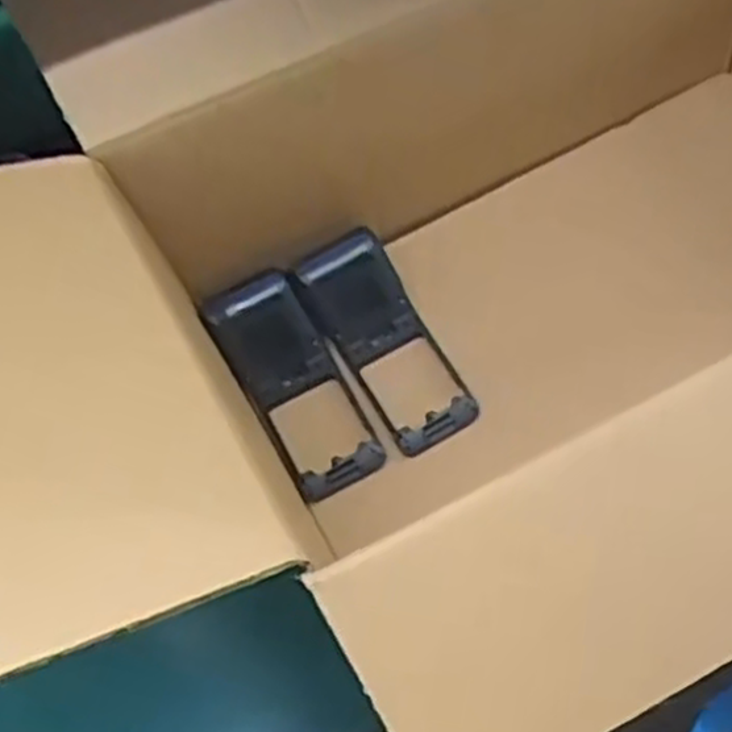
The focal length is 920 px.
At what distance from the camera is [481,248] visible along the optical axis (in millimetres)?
816

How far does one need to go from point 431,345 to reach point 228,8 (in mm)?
275

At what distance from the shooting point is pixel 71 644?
0.459 metres

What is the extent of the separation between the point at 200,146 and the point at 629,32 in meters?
0.346

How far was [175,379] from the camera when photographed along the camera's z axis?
1.902ft

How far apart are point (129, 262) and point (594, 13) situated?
0.397 m

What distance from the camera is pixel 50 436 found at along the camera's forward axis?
54.2 centimetres

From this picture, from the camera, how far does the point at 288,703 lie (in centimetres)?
77.7

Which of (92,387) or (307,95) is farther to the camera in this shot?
(307,95)

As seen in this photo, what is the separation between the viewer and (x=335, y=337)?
0.784 metres

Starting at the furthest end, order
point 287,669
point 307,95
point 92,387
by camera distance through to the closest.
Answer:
point 287,669 > point 307,95 > point 92,387

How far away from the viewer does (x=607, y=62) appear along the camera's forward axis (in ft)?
2.573

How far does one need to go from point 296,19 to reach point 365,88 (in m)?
0.077

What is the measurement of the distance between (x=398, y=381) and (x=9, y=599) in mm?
377

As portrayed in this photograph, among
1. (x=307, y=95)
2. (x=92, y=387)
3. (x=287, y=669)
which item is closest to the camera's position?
(x=92, y=387)

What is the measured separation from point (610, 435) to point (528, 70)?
0.388m

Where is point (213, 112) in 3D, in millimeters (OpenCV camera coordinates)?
(-90, -162, 686)

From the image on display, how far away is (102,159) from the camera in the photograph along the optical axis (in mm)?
662

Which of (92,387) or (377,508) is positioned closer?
(92,387)

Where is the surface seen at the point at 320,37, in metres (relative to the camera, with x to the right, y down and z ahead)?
(-0.020, -0.218, 0.694)

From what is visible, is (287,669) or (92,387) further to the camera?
(287,669)

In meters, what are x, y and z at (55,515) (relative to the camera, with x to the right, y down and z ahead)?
(-0.151, 0.081, 0.508)

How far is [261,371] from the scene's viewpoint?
0.791 m
